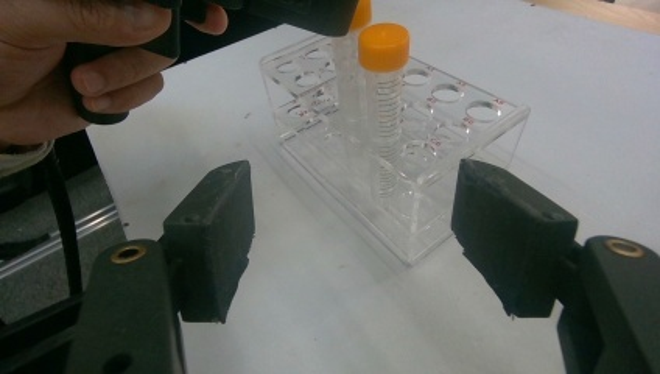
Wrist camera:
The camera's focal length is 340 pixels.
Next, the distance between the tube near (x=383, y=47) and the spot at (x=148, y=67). ~11.7 centimetres
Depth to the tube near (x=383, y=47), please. It's about 13.2 centimetres away.
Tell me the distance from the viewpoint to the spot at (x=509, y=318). I'd say 17.5 centimetres.
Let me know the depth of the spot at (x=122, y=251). 6.9 centimetres.
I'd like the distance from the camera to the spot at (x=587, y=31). About 34.9 centimetres.
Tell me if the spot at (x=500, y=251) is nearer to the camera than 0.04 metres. No
